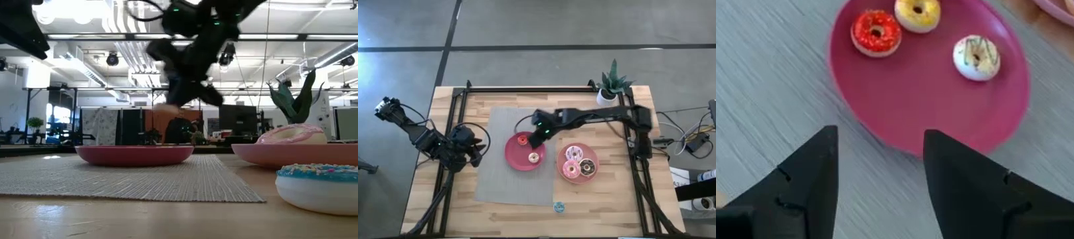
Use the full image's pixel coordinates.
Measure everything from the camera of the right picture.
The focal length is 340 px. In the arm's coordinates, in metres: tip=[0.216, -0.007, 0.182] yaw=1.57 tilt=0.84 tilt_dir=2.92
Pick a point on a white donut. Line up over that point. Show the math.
White donut: at (976, 58)
Spot straight below the gripper: (813, 212)
Offset right in the picture ≈ 0.155 m
Offset up in the picture ≈ 0.148 m
Picture right, in the arm's axes = (cos(yaw), sin(yaw)) = (cos(1.57), sin(1.57)) = (0.001, 1.000)
Picture up, in the arm's axes = (-sin(yaw), cos(yaw)) = (-1.000, 0.001)
Move = offset right × picture right + offset up × picture up = 0.155 × (0.001, 1.000) + 0.148 × (-1.000, 0.001) = (-0.148, 0.155) m
Goal = tip + move = (0.216, -0.007) + (-0.148, 0.155) = (0.068, 0.148) m
Length of the move = √((-0.148)² + 0.155²) = 0.214 m
Lined up before moving (within 0.02 m)? 0.214 ≥ 0.02, so no
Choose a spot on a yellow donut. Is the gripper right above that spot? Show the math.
Yellow donut: at (918, 10)
Spot straight below the gripper: (813, 212)
Offset right in the picture ≈ 0.100 m
Offset up in the picture ≈ 0.205 m
Picture right, in the arm's axes = (cos(yaw), sin(yaw)) = (cos(1.57), sin(1.57)) = (0.001, 1.000)
Picture up, in the arm's axes = (-sin(yaw), cos(yaw)) = (-1.000, 0.001)
Move = offset right × picture right + offset up × picture up = 0.100 × (0.001, 1.000) + 0.205 × (-1.000, 0.001) = (-0.205, 0.100) m
Goal = tip + move = (0.216, -0.007) + (-0.205, 0.100) = (0.011, 0.093) m
Length of the move = √((-0.205)² + 0.100²) = 0.228 m
Lined up (within 0.02 m)? 0.228 ≥ 0.02, so no
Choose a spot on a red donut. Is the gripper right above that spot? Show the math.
Red donut: at (876, 32)
Spot straight below the gripper: (813, 212)
Offset right in the picture ≈ 0.053 m
Offset up in the picture ≈ 0.172 m
Picture right, in the arm's axes = (cos(yaw), sin(yaw)) = (cos(1.57), sin(1.57)) = (0.001, 1.000)
Picture up, in the arm's axes = (-sin(yaw), cos(yaw)) = (-1.000, 0.001)
Move = offset right × picture right + offset up × picture up = 0.053 × (0.001, 1.000) + 0.172 × (-1.000, 0.001) = (-0.172, 0.053) m
Goal = tip + move = (0.216, -0.007) + (-0.172, 0.053) = (0.044, 0.046) m
Length of the move = √((-0.172)² + 0.053²) = 0.180 m
Lined up (within 0.02 m)? 0.180 ≥ 0.02, so no
